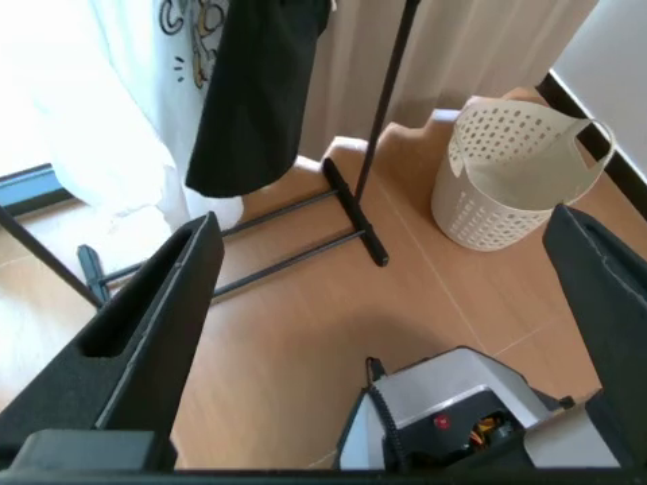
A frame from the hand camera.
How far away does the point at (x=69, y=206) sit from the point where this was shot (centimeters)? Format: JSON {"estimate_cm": 137.4}
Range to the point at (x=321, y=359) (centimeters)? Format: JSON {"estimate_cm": 124.5}
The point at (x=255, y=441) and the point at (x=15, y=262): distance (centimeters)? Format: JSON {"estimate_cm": 85.8}
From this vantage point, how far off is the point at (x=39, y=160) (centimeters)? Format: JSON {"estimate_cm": 132.0}
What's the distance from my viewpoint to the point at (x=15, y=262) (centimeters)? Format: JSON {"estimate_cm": 129.4}
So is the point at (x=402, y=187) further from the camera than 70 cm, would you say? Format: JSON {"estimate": true}
